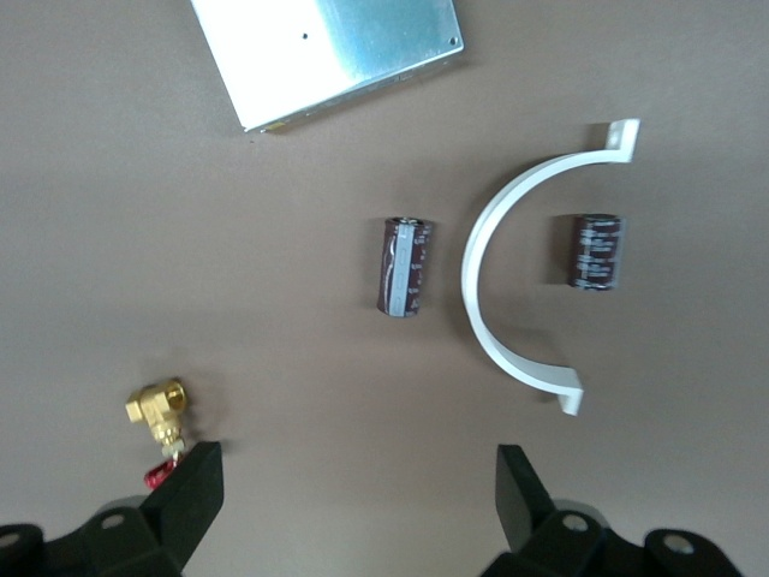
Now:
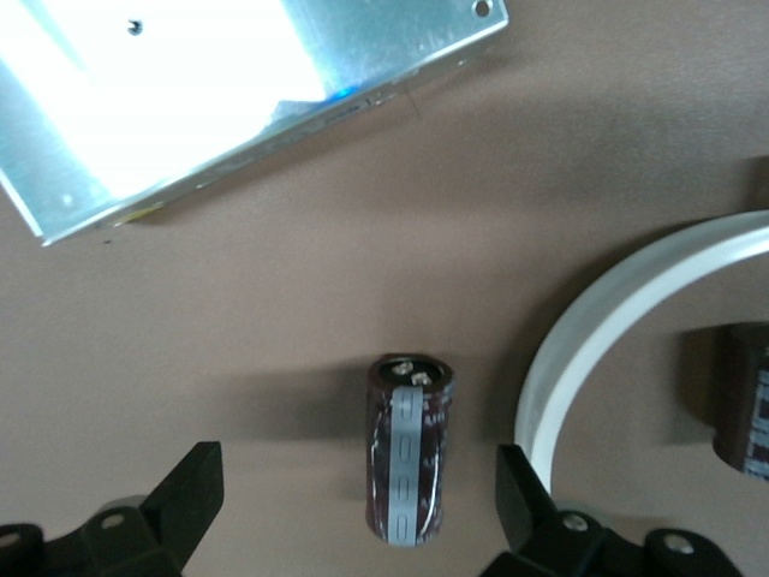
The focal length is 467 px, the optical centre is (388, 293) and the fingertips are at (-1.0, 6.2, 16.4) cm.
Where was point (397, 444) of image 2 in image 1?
[398, 254]
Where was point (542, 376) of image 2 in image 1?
[475, 234]
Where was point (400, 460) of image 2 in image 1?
[399, 264]
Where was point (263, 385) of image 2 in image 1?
[326, 228]
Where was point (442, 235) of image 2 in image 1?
[429, 152]
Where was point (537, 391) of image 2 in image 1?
[472, 241]
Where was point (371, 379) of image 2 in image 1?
[387, 222]
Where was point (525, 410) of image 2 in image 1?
[466, 255]
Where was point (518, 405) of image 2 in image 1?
[463, 255]
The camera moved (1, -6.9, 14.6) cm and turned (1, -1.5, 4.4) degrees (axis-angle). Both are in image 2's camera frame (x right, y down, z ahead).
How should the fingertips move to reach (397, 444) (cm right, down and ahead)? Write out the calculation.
In image 1: (398, 254)
Lens distortion: small
With the camera's turn undone = (398, 254) rotated by (-1, 1.5, -4.4) degrees = (407, 261)
Shift in y = 261 - 444 = -183 px
Pixels from centre = 261 - 293 = -32 px
Depth = (focal length × move down - pixels from centre × move ahead) / shift = (467 × (-6.9) - (-32) × 14.6) / (-183) = (-3222.3 - (-467.2)) / (-183) = -2755.1 / (-183) = 15.1 cm
Right of the camera = (x - centre x) × depth / focal length = (397 - 388) × 15.1 / 467 = 0.3 cm
Down from the camera = (y - centre y) × depth / focal length = (444 - 293) × 15.1 / 467 = 4.9 cm
From the fingertips = (right, down, depth) - fingertips = (0.3, 4.9, 15.1) - (-1.0, 6.2, 16.4) = (1.3, -1.3, -1.3) cm
Between the fingers? maybe
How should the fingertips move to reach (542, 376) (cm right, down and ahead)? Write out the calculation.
In image 1: (475, 234)
Lens distortion: small
With the camera's turn undone = (475, 234) rotated by (-1, 1.5, -4.4) degrees = (483, 235)
Shift in y = 235 - 376 = -141 px
Pixels from centre = 235 - 293 = -58 px
Depth = (focal length × move down - pixels from centre × move ahead) / shift = (467 × (-6.9) - (-58) × 14.6) / (-141) = (-3222.3 - (-846.8)) / (-141) = -2375.5 / (-141) = 16.8 cm
Right of the camera = (x - centre x) × depth / focal length = (542 - 388) × 16.8 / 467 = 5.5 cm
Down from the camera = (y - centre y) × depth / focal length = (376 - 293) × 16.8 / 467 = 3.0 cm
From the fingertips = (right, down, depth) - fingertips = (5.5, 3.0, 16.8) - (-1.0, 6.2, 16.4) = (6.5, -3.2, 0.4) cm
Between the fingers? no
